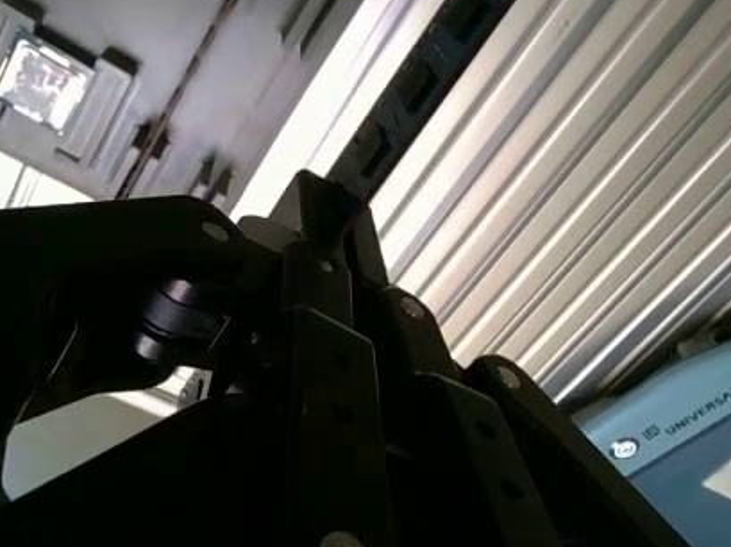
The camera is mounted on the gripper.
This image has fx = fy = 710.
How far from the camera would you say the ram at (444, 49) is?
A. 3 inches B. 2 inches C. 5 inches D. 1 inch
C
Roughly how far is the ram at (444, 49) from point (77, 208) in the actual scene?
A. 3 inches B. 1 inch
A
I'd like the distance from the camera to the teach pendant at (730, 460).
A. 59 inches B. 17 inches C. 26 inches D. 39 inches
B
Tell me the distance from the camera to point (499, 2).
A. 5 inches B. 2 inches C. 10 inches
A
Which is further off, point (728, 367) or point (77, 208)?
A. point (728, 367) B. point (77, 208)
A
